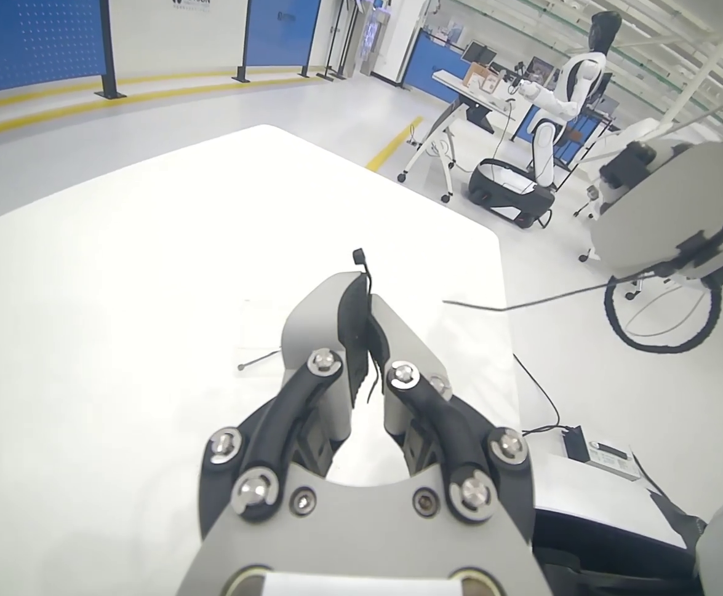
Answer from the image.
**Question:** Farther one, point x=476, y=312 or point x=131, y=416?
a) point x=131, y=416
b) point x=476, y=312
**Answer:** b

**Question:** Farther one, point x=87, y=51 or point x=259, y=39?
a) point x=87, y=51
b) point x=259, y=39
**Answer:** b

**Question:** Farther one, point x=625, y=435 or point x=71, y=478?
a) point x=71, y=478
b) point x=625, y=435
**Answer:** b

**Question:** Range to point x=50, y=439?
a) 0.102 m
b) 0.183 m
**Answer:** b

